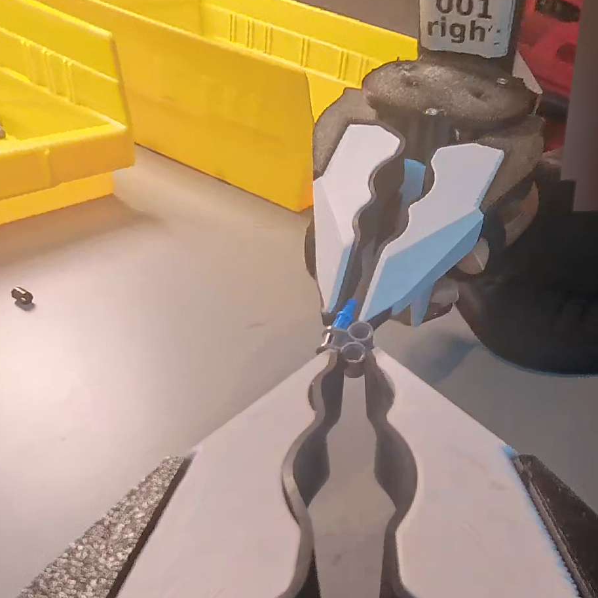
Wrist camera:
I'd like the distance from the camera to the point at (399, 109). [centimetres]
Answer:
23.6
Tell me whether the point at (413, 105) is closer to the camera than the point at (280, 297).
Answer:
yep
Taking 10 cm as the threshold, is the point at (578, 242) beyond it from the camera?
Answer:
yep
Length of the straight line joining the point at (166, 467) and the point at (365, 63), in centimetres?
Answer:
55.3
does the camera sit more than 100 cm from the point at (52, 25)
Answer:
nope
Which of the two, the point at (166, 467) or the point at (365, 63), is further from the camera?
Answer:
point at (365, 63)
